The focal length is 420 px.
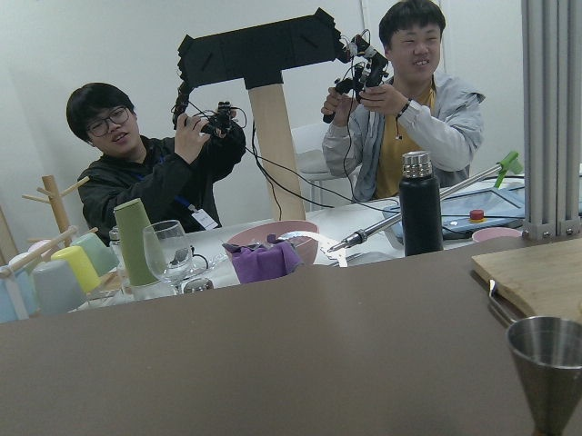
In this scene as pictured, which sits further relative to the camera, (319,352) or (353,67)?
(353,67)

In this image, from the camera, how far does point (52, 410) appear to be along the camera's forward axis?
17.16 inches

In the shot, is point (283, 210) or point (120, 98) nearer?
point (283, 210)

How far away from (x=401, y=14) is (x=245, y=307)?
1064 mm

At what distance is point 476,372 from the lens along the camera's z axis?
377mm

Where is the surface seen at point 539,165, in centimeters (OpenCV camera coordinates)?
(33.4, -7.4, 56.8)

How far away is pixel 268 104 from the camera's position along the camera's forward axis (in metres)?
1.153

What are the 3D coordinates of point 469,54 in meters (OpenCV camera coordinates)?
(0.995, -0.926, 2.358)

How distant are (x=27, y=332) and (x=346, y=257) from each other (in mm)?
569

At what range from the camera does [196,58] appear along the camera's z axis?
1123 mm

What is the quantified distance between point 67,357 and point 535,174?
2.164 ft

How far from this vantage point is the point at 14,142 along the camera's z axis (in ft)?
8.047

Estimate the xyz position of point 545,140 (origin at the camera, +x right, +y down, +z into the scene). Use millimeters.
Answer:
(335, -106, 558)

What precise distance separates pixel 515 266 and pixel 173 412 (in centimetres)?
41.7

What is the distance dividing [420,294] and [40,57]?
258.2cm

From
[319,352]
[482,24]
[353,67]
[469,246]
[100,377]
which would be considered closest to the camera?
[319,352]

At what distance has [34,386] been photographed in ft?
1.589

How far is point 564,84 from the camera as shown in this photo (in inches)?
21.07

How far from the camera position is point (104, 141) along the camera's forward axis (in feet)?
4.335

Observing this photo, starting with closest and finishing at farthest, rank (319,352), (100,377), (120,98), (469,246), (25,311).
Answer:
(319,352) < (100,377) < (469,246) < (25,311) < (120,98)

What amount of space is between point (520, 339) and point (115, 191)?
4.343 ft

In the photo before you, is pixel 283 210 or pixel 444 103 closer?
pixel 283 210

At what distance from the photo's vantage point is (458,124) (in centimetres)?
128.4
